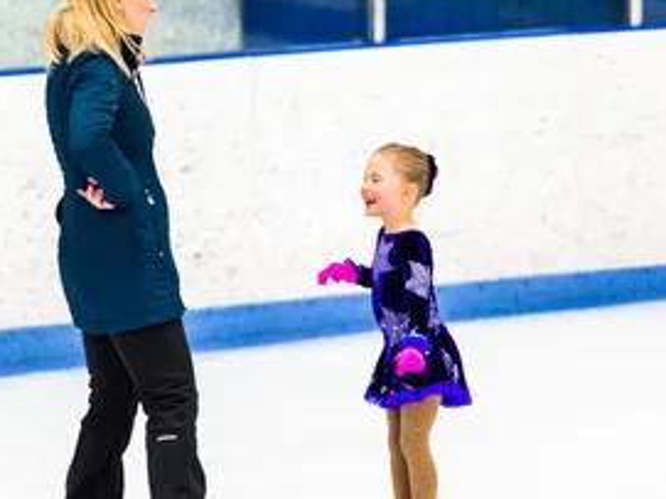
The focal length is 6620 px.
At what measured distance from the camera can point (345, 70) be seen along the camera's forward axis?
66.7ft

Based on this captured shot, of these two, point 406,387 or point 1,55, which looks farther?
point 1,55

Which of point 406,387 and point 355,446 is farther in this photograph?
point 355,446

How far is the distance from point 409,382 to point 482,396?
499 centimetres

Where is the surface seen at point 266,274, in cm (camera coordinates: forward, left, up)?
(1992, 20, -7)

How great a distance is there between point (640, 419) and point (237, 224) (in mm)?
2982

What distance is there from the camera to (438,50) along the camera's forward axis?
68.4 ft

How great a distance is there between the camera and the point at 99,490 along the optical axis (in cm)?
1303

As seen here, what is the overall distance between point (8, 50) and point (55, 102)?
7.11 meters

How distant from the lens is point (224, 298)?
19718mm

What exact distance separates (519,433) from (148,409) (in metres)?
4.31

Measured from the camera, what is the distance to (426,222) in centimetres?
2066

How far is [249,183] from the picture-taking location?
19782 mm

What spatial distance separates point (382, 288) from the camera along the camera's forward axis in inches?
507

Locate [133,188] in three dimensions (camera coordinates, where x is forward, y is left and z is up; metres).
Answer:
(12.07, 0.36, 0.11)

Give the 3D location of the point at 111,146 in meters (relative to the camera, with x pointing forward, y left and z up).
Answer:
(11.99, 0.40, 0.19)

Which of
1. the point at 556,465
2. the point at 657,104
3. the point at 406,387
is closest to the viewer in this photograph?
the point at 406,387

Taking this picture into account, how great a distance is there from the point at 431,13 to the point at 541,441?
16.8 feet

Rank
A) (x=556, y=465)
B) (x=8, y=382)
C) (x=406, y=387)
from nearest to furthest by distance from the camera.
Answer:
(x=406, y=387)
(x=556, y=465)
(x=8, y=382)

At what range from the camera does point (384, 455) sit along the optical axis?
15991 millimetres

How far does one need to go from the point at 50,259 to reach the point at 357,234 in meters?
1.72

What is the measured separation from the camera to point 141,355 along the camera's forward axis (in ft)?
40.4

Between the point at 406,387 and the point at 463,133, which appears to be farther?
the point at 463,133
